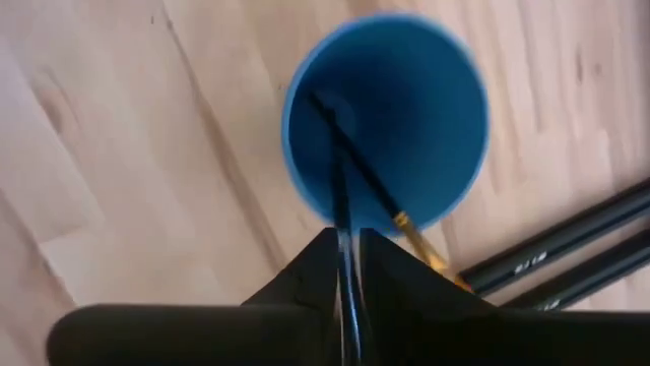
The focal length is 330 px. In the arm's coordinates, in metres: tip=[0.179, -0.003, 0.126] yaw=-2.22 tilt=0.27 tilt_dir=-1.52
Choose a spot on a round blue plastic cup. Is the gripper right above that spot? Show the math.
Round blue plastic cup: pixel (437, 102)
Going straight down, the gripper lands at: (297, 175)
Offset right in the picture ≈ 0.055 m
Offset up in the picture ≈ 0.049 m
Picture right, in the arm's axes = (cos(yaw), sin(yaw)) = (cos(-2.22), sin(-2.22)) = (-0.605, -0.797)
Picture up, in the arm's axes = (-sin(yaw), cos(yaw)) = (0.797, -0.605)
Move = offset right * picture right + offset up * picture up = 0.055 * (-0.605, -0.797) + 0.049 * (0.797, -0.605) = (0.006, -0.073) m
Target = tip + move = (0.179, -0.003) + (0.006, -0.073) = (0.185, -0.076) m
Length of the move = sqrt(0.006^2 + (-0.073)^2) = 0.073 m
Lined up (within 0.02 m)? 0.073 >= 0.02, so no
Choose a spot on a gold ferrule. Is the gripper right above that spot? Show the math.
Gold ferrule: pixel (407, 226)
Going straight down, the gripper lands at: (297, 175)
Offset right in the picture ≈ 0.028 m
Offset up in the picture ≈ -0.002 m
Picture right, in the arm's axes = (cos(yaw), sin(yaw)) = (cos(-2.22), sin(-2.22)) = (-0.605, -0.797)
Picture up, in the arm's axes = (-sin(yaw), cos(yaw)) = (0.797, -0.605)
Move = offset right * picture right + offset up * picture up = 0.028 * (-0.605, -0.797) + (-0.002) * (0.797, -0.605) = (-0.019, -0.021) m
Target = tip + move = (0.179, -0.003) + (-0.019, -0.021) = (0.160, -0.024) m
Length of the move = sqrt((-0.019)^2 + (-0.021)^2) = 0.028 m
Lined up (within 0.02 m)? 0.028 >= 0.02, so no
